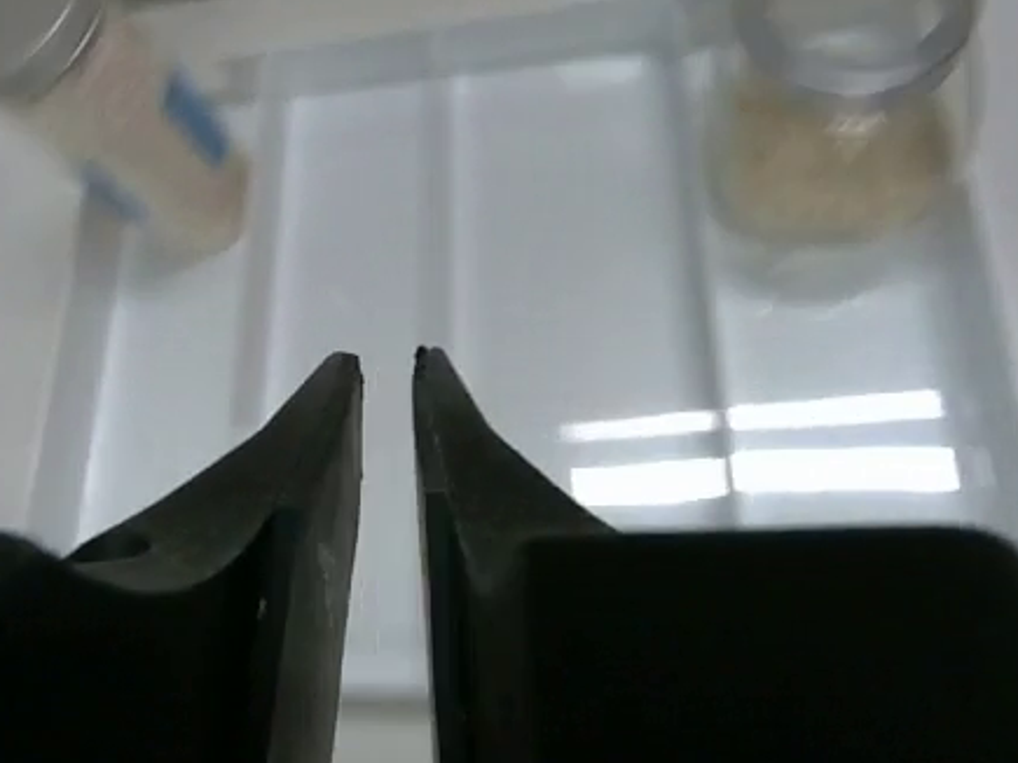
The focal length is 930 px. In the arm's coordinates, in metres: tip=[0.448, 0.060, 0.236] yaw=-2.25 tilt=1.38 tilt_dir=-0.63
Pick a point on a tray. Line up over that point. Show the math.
Tray: pixel (476, 190)
Going straight down, the gripper lands at: (557, 576)
Error right in the picture ≈ -0.022 m
Error up in the picture ≈ 0.157 m
Picture right, in the arm's axes = (cos(yaw), sin(yaw)) = (cos(-2.25), sin(-2.25)) = (-0.628, -0.778)
Picture up, in the arm's axes = (-sin(yaw), cos(yaw)) = (0.778, -0.628)
Move = error right · picture right + error up · picture up = -0.022 · (-0.628, -0.778) + 0.157 · (0.778, -0.628) = (0.136, -0.081) m
Target = tip + move = (0.448, 0.060) + (0.136, -0.081) = (0.584, -0.021) m
Distance to move = √(0.136² + (-0.081)²) = 0.158 m
Already lined up (within 0.02 m)? 0.158 ≥ 0.02, so no
